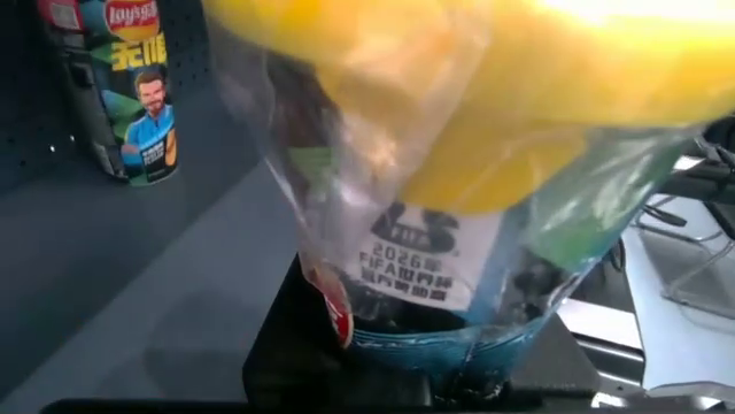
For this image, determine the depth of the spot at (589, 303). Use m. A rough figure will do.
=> roughly 0.46 m
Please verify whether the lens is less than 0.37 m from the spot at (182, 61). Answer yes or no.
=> no
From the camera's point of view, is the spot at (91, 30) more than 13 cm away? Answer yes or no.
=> yes
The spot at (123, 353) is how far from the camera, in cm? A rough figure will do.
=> roughly 26 cm
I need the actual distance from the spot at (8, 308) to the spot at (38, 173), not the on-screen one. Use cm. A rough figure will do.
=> roughly 14 cm
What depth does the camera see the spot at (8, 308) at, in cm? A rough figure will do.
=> roughly 26 cm
